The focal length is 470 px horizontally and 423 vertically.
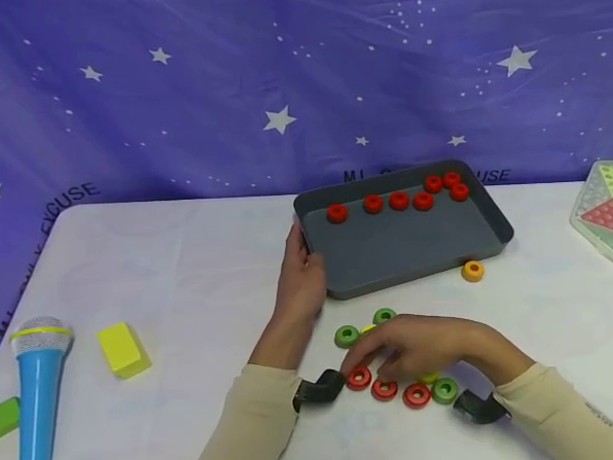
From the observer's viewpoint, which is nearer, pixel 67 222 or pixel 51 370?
pixel 51 370

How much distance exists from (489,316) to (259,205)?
14.74 inches

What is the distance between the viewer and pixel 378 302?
593mm

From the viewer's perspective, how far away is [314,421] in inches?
20.54

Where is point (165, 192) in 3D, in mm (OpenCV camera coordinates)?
(-200, -61, 768)

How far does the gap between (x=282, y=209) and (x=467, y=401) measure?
0.396 m

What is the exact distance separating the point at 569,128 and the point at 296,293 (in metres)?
0.466

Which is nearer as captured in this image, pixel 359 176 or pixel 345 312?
pixel 345 312

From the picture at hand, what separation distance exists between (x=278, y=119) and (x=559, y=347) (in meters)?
0.477

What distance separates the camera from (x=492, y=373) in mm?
417

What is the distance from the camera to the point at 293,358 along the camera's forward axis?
20.05 inches

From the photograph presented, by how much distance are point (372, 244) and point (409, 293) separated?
9.3 centimetres

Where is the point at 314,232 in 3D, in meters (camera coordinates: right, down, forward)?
(0.012, 0.004, 0.679)

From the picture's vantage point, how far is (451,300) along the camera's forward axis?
58.4cm

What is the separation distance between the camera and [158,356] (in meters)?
0.590

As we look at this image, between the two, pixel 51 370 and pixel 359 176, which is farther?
pixel 359 176

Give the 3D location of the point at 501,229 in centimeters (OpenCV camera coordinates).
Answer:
(26.2, -0.1, 60.4)

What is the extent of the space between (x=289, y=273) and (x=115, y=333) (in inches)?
7.86

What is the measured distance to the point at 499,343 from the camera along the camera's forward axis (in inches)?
16.54

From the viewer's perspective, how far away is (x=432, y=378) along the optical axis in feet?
1.663

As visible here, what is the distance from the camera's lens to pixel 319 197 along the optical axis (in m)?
0.702
